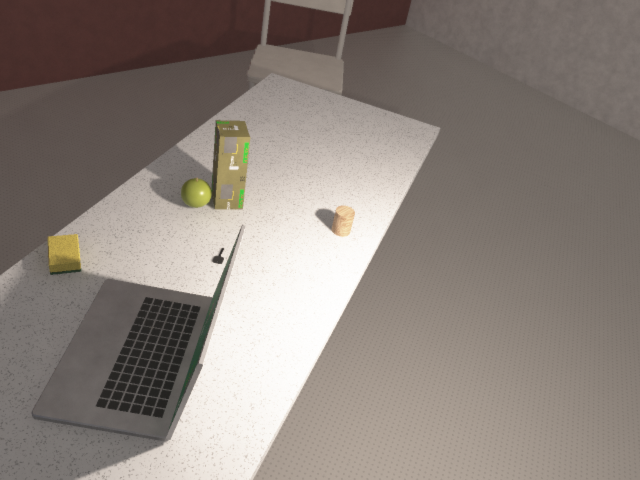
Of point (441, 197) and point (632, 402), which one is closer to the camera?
point (632, 402)

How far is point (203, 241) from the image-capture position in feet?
4.503

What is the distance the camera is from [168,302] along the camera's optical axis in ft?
3.905

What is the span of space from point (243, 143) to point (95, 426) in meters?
0.691

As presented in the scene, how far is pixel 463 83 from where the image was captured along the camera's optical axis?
4243 millimetres

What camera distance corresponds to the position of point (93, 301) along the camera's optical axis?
116.2 cm

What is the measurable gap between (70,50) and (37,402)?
275.1 centimetres

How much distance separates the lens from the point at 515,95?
422.8 centimetres

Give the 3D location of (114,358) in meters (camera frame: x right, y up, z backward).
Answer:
(-0.367, -0.211, -1.065)

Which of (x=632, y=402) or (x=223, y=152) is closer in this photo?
(x=223, y=152)

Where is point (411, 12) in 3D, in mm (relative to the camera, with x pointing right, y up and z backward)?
(762, 1895, -4975)

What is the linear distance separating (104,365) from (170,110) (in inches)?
95.26

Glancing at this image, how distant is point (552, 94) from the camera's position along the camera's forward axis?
14.144 feet

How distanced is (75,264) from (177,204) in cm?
32.0

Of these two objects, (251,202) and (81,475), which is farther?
(251,202)

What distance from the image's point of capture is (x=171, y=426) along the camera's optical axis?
3.086ft

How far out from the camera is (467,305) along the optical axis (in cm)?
240.2
